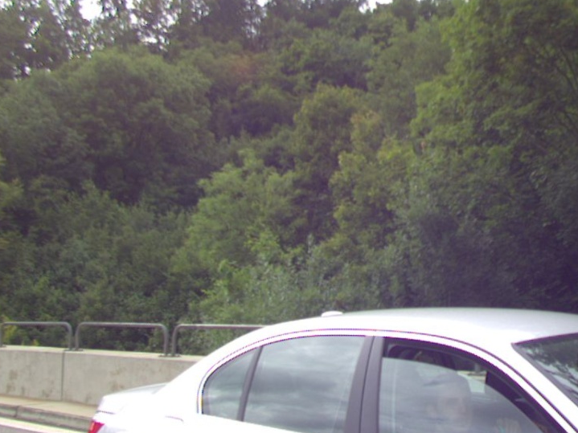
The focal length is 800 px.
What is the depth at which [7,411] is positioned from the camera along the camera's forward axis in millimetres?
11300

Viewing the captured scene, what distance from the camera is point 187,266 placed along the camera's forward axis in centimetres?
5338

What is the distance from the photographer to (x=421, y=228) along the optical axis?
19.2 metres

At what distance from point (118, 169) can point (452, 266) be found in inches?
2618

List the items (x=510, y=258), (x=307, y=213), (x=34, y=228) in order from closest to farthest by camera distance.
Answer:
(x=510, y=258) < (x=307, y=213) < (x=34, y=228)

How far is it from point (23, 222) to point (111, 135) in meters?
11.3

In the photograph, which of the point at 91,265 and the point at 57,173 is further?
the point at 57,173

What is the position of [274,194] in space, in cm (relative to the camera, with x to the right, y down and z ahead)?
(-53, -85, 3358)

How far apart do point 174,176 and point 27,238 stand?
18.6 m

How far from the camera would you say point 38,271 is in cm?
6197

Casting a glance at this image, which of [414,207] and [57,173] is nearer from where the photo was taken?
[414,207]

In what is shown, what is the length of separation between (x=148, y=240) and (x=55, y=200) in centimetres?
1889

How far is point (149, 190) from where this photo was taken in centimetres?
7857

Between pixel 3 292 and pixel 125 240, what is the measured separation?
31.6 ft

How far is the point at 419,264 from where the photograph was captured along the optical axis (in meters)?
19.4

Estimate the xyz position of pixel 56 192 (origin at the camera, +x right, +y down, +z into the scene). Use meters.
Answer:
(-20.36, -1.89, 74.52)

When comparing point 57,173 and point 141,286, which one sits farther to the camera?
point 57,173

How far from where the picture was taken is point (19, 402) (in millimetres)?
11551

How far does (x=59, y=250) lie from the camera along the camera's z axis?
62.9 metres

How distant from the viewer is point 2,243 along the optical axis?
62.5 meters

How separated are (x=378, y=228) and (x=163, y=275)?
3559cm

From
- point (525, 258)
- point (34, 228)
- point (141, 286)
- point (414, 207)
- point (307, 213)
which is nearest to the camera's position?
point (414, 207)

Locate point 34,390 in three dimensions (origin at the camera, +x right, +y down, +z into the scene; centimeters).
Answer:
(-374, 253, 1220)
